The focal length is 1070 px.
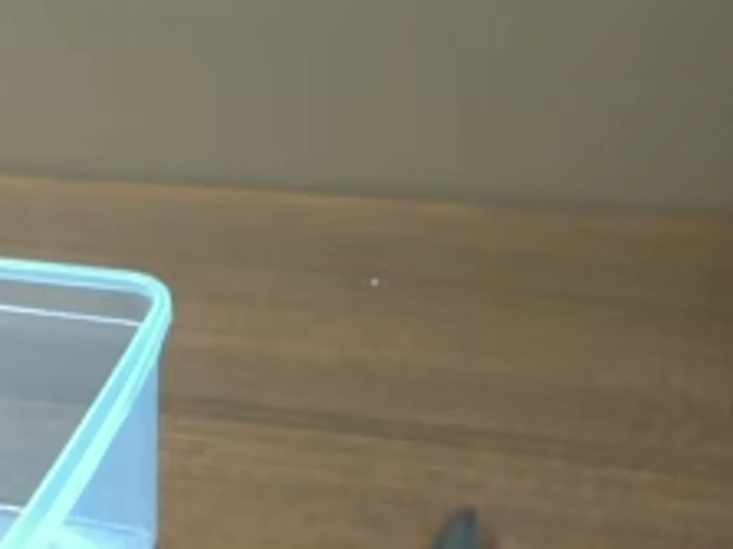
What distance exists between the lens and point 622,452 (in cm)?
42.6

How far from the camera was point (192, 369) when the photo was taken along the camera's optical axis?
467 millimetres

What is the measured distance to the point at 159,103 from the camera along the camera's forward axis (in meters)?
0.624

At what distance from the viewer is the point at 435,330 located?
50.3cm

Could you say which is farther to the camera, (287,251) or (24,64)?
(24,64)

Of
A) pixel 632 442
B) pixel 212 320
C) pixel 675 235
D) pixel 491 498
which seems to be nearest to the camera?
pixel 491 498

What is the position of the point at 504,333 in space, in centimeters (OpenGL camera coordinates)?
(6.3, -2.7, -50.1)

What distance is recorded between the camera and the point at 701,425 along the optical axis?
0.443 metres

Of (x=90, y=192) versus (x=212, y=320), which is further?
(x=90, y=192)

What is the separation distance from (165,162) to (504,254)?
0.215 metres

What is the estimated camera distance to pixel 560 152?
0.612 m

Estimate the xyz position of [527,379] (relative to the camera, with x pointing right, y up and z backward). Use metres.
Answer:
(0.069, -0.045, -0.469)

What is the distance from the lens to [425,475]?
41.0 centimetres

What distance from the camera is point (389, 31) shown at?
58.8 centimetres

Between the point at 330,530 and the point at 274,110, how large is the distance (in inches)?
12.00

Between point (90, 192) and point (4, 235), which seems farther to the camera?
point (90, 192)

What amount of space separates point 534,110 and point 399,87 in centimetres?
7.7

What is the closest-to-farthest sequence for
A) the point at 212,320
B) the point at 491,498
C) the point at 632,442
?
the point at 491,498 < the point at 632,442 < the point at 212,320

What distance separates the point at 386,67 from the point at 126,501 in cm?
34.6

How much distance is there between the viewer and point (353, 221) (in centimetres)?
60.3

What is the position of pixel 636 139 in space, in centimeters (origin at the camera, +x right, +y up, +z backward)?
(15.0, 7.6, -60.3)

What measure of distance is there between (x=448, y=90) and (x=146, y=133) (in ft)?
0.600

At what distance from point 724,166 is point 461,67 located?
0.515ft
